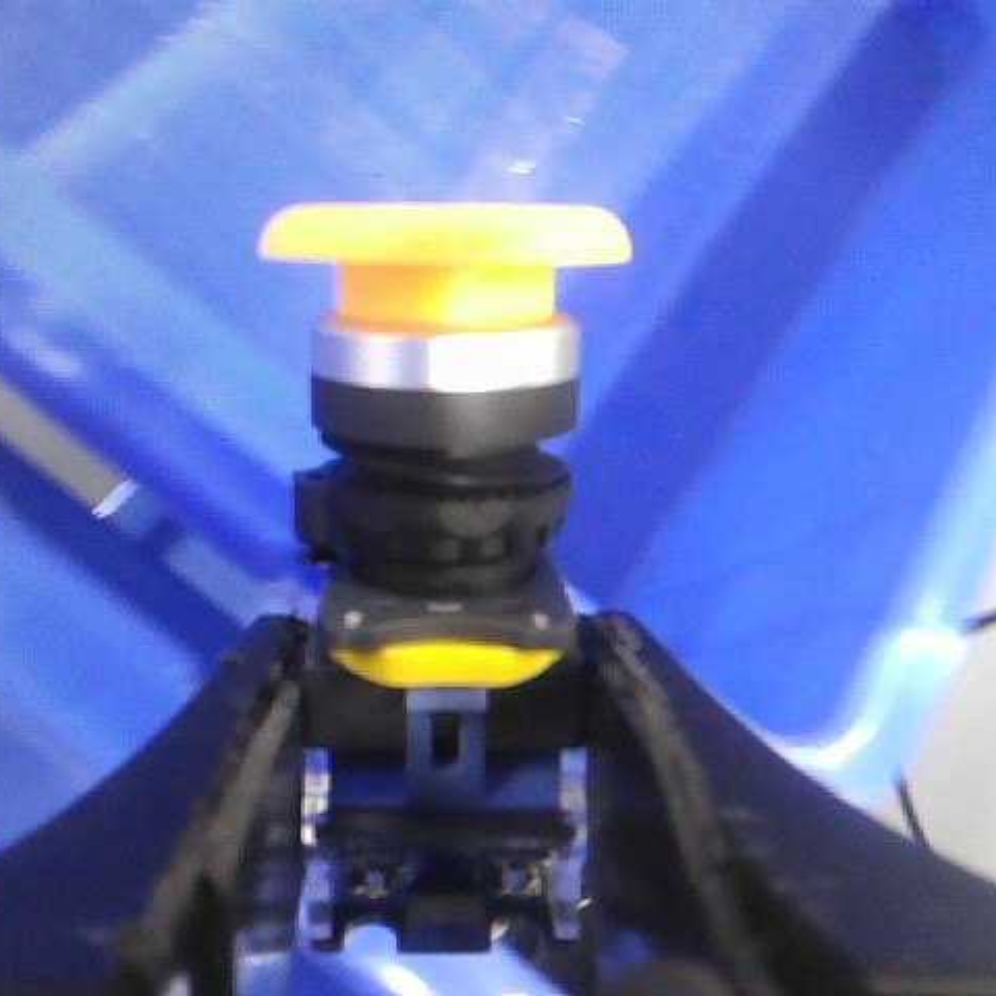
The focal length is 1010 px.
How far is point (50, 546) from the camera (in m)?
0.173
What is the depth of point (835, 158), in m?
0.453
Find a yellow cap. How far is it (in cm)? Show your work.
Position in the image: (424, 268)
Opposite edges: (445, 204), (447, 331)
Apparent span = sqrt((447 - 445)^2 + (331 - 204)^2) = 127 px
Real span ≈ 1.2 cm
Distance = focal length * real span / apparent span = 1010 * 1.2 / 127 = 9.5 cm
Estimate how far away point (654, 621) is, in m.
0.311
